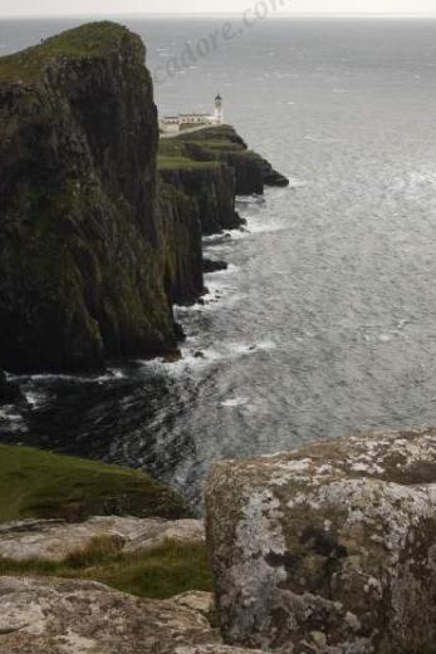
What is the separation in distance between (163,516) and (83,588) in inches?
969

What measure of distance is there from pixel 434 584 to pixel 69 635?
4897 mm

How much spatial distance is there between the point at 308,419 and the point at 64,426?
18952mm

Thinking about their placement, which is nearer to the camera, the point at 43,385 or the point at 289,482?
the point at 289,482

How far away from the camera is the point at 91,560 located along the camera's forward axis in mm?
21722

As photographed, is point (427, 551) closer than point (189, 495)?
Yes

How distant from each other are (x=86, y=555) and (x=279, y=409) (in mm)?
51444

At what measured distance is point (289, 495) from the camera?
1239 cm

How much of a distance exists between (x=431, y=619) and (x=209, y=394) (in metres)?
64.5

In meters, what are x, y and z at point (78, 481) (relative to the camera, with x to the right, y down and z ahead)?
(-6.42, 7.13, 41.28)

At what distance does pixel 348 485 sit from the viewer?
12.5m

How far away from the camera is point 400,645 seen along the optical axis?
11.5m

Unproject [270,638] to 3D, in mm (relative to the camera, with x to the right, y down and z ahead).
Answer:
(679, 4004, 11523)

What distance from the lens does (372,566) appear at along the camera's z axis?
11.7 meters

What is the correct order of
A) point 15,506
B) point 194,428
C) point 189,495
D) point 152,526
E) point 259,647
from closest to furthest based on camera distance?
1. point 259,647
2. point 152,526
3. point 15,506
4. point 189,495
5. point 194,428

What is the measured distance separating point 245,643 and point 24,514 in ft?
80.8

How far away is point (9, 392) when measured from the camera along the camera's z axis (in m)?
74.6

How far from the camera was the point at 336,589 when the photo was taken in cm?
1160

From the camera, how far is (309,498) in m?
12.3

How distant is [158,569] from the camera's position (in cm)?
1974

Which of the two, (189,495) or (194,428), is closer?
(189,495)

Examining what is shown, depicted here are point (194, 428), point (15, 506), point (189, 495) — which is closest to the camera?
point (15, 506)

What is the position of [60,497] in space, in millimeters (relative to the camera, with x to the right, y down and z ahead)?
(-6643, 7240, 37849)
